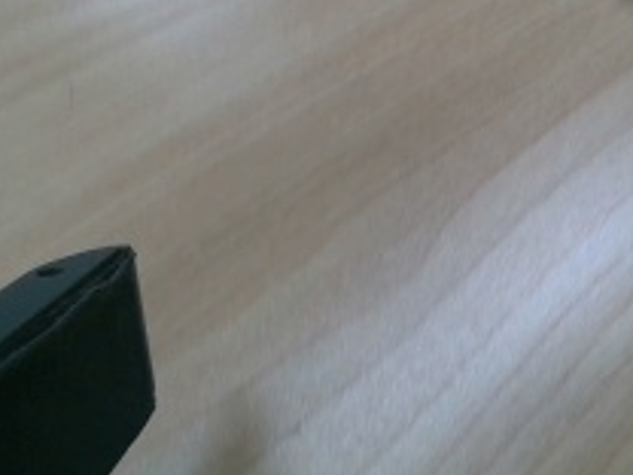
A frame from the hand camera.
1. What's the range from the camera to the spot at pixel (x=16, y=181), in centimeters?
15.0 centimeters.
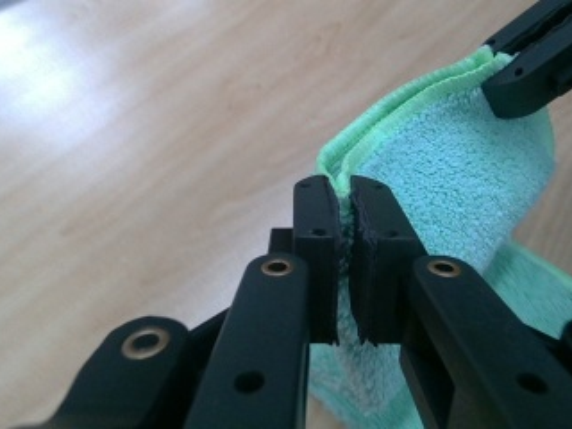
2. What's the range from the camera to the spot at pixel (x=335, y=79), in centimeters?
27.8 centimeters.
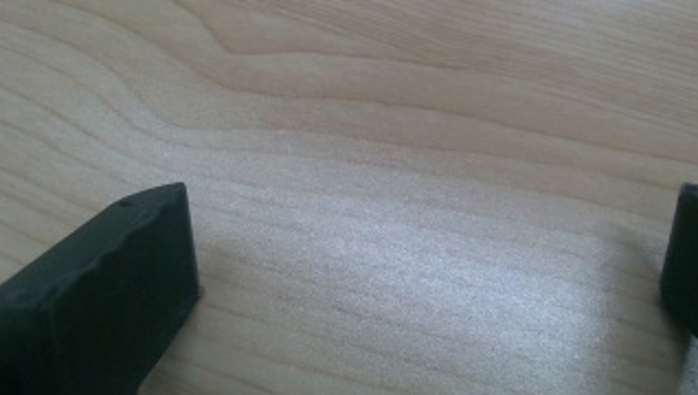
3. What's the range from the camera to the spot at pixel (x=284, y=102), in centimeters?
11.7 centimeters.
